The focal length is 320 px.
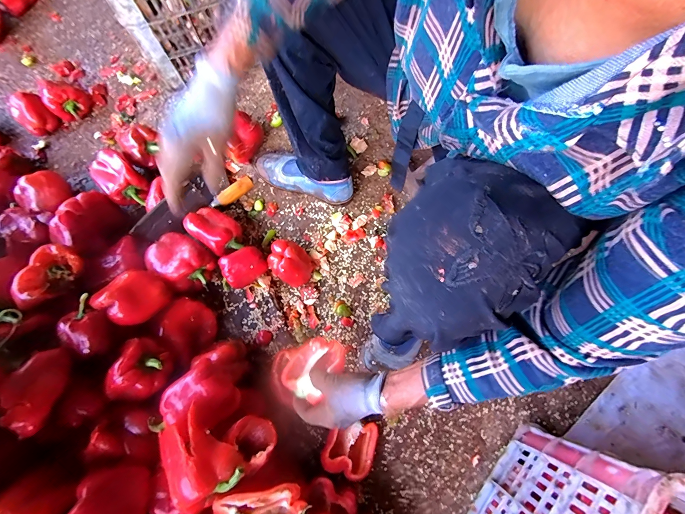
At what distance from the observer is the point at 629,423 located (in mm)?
587

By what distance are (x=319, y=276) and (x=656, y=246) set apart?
54.3 centimetres

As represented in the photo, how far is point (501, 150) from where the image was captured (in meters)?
0.249

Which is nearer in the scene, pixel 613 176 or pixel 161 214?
pixel 613 176

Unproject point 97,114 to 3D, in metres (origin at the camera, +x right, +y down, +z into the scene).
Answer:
(-0.627, -0.367, 0.815)

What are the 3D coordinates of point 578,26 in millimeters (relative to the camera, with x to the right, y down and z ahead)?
(128, -126, 173)

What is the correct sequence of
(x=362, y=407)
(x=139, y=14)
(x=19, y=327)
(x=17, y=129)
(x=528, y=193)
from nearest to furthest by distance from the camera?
(x=528, y=193), (x=362, y=407), (x=19, y=327), (x=139, y=14), (x=17, y=129)

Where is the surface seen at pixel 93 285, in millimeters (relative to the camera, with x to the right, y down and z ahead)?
(-462, 52, 590)

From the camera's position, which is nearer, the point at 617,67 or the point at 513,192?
the point at 617,67

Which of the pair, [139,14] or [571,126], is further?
[139,14]

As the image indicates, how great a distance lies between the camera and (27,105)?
2.456 ft

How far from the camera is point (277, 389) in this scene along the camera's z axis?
1.869 ft

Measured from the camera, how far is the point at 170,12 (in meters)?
0.661

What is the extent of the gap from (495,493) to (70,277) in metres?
0.807

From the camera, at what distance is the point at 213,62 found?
0.354m

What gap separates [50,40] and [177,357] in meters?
1.025

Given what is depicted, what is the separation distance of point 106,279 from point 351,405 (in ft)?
1.701

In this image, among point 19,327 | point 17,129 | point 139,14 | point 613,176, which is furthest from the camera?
point 17,129

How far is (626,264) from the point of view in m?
0.220

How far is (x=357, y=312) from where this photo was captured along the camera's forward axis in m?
0.660

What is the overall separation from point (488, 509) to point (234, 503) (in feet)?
1.344

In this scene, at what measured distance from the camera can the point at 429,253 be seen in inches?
8.11

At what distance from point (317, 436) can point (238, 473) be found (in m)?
0.195
